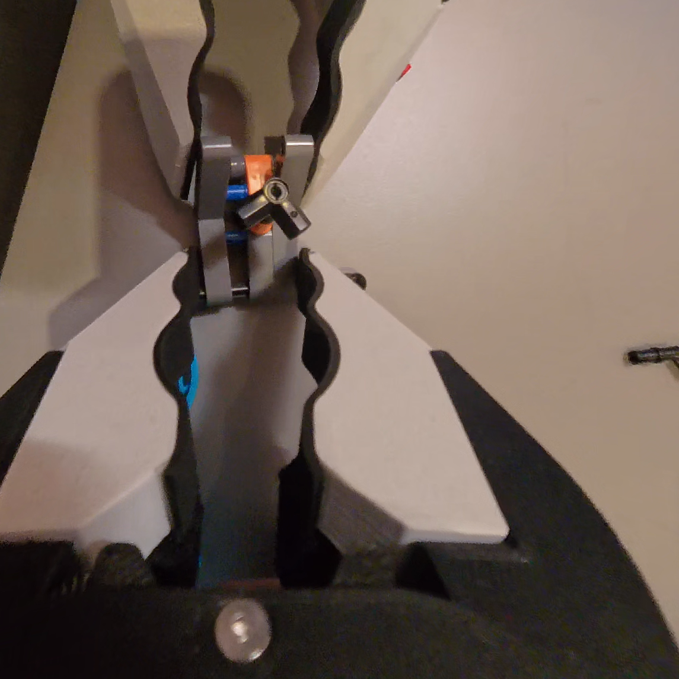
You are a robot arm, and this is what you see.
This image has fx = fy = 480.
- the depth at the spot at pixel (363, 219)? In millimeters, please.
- Approximately 163mm.
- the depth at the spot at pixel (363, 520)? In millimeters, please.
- Approximately 72mm.
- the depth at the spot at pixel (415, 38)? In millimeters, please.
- Approximately 113mm.
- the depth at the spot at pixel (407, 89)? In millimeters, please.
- Approximately 164mm.
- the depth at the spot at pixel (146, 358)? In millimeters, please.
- Approximately 85mm.
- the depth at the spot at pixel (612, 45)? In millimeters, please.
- Approximately 184mm.
